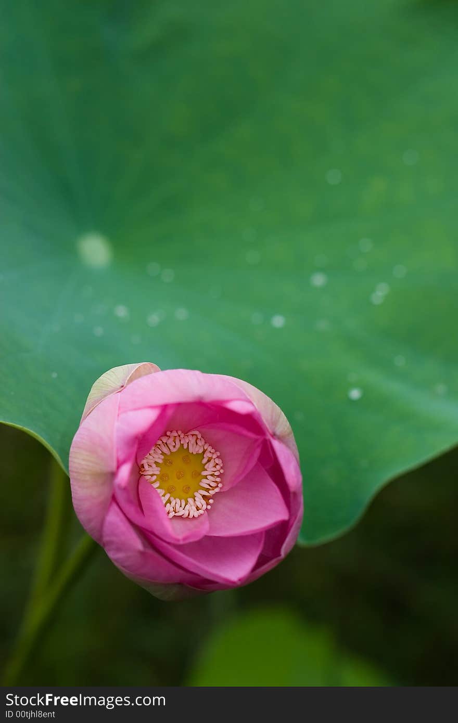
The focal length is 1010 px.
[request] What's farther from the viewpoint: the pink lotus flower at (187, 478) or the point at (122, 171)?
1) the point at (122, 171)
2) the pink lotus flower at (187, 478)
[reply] 1
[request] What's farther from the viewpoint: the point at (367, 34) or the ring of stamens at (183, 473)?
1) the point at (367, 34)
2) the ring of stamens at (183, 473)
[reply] 1
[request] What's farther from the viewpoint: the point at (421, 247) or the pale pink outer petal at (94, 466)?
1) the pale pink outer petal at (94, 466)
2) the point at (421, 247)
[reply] 2
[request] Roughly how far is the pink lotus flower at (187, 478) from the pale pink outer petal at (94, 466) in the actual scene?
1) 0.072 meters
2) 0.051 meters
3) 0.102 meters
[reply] 2
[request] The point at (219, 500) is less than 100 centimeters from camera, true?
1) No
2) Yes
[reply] 2
